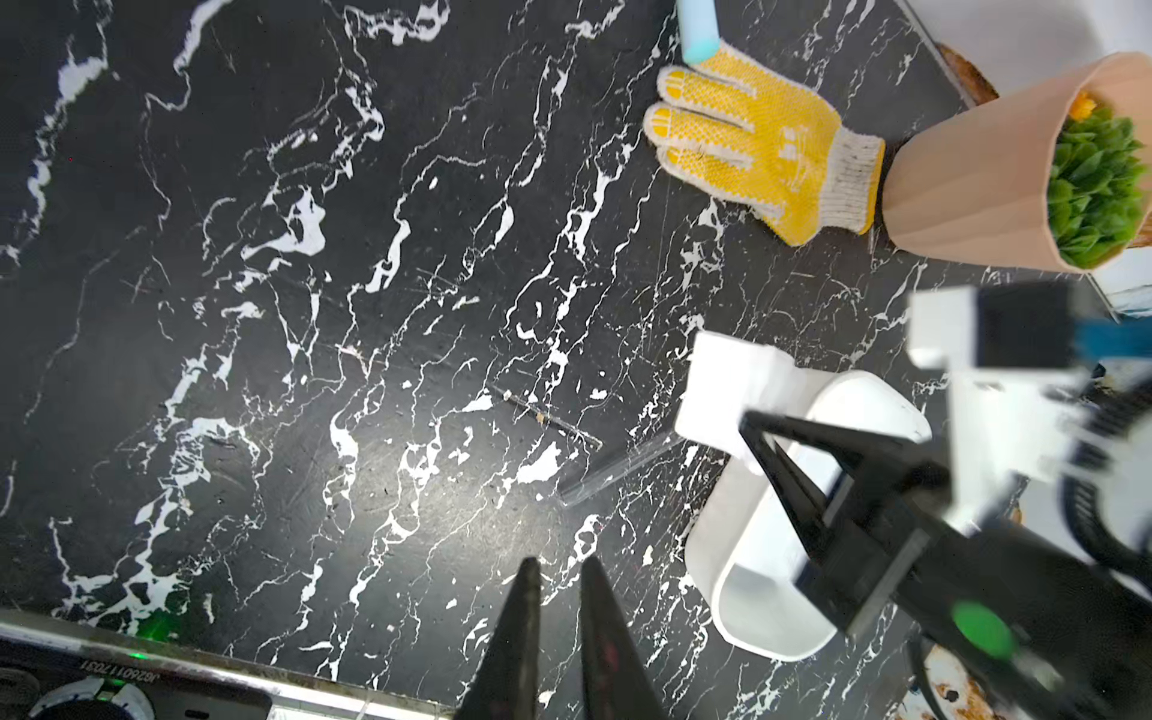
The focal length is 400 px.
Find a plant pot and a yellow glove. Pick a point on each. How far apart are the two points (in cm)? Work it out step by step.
Plant pot: pixel (966, 186), depth ≈ 30.8 cm
Yellow glove: pixel (762, 146), depth ≈ 32.1 cm
Offset in the image plane ≈ 15.4 cm
Depth offset = 32.1 - 30.8 = 1.3 cm
Straight-line distance = sqrt(offset in the image plane^2 + depth offset^2) = sqrt(15.4^2 + 1.3^2) = 15.5 cm
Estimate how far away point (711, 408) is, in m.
0.248
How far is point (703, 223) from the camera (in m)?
0.338
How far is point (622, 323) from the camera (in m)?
0.333
